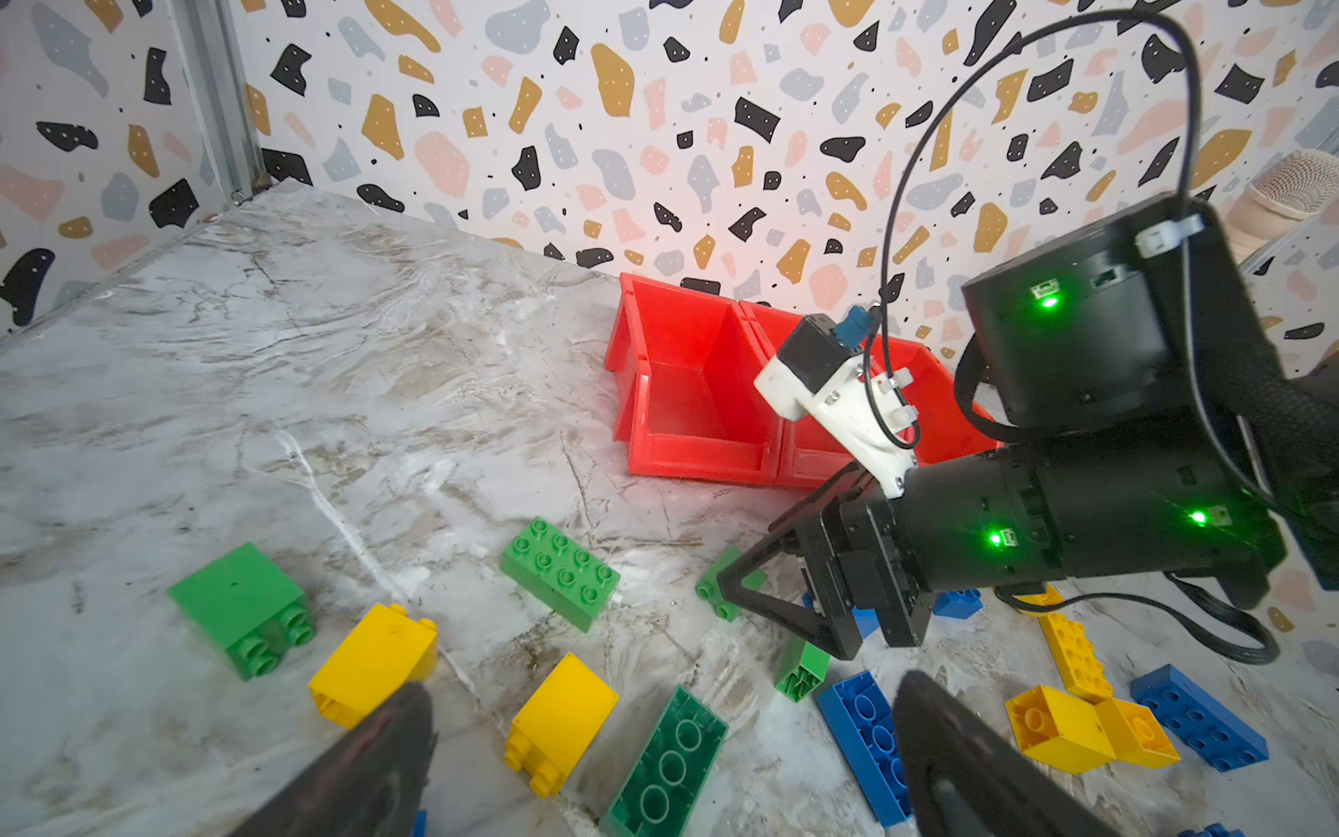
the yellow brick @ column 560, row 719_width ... 0.032 metres.
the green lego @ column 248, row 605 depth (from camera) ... 0.201 metres.
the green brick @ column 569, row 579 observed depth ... 0.268 metres.
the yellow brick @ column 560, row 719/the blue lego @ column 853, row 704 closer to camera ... The yellow brick.
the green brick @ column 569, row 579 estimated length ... 0.064 metres.
